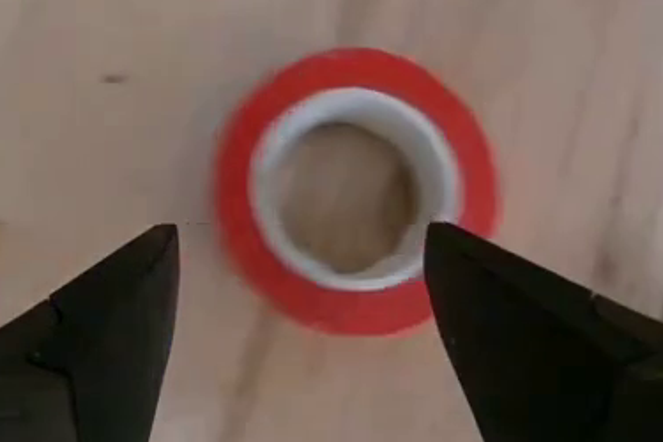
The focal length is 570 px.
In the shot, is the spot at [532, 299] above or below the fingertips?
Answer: below
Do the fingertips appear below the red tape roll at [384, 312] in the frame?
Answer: no
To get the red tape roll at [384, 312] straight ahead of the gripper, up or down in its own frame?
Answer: down
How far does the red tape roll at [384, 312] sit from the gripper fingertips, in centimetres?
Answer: 2.8 cm
